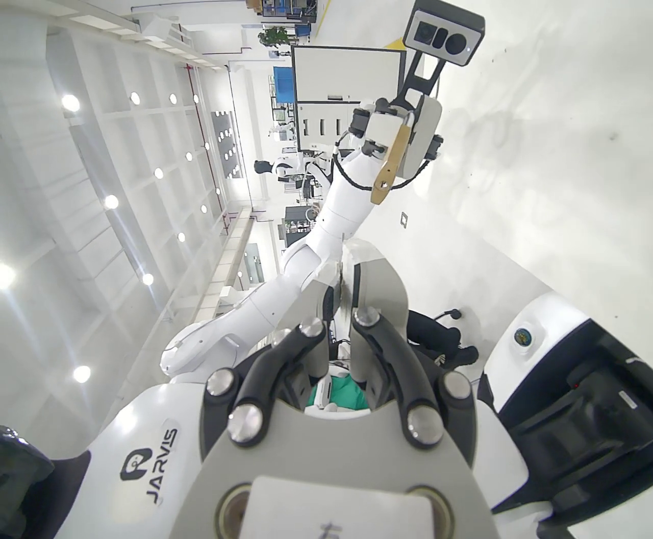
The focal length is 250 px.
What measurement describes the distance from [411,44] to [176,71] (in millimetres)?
6791

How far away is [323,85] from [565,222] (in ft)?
6.081

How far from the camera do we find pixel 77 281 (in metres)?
2.829

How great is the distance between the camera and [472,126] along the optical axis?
1.204 feet

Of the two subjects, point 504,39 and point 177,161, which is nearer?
point 504,39

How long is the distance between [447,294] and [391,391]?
5.437 feet

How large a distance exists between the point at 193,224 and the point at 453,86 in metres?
5.842

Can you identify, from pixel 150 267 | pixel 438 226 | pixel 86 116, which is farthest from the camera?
pixel 150 267

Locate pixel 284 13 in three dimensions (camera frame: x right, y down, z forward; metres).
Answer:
(-0.886, -4.435, 4.099)

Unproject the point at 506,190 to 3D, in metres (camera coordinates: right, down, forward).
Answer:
(0.233, -0.093, 0.323)

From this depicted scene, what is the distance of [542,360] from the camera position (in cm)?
57.8

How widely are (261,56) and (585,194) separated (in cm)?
661.1

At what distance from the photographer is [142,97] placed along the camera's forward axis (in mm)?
3848

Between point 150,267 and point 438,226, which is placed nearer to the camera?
point 438,226

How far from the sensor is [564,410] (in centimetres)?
56.7

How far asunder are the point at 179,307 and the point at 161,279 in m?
0.673

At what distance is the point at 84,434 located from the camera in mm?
2597

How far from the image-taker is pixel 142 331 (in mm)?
3689

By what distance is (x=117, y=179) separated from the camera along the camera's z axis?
3346 mm

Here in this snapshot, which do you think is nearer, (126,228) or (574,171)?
(574,171)

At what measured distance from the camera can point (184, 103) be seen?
505.4 centimetres

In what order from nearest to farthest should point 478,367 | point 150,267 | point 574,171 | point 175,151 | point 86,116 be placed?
point 574,171
point 478,367
point 86,116
point 150,267
point 175,151

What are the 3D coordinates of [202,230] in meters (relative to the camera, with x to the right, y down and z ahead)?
(-3.022, -0.663, 5.555)
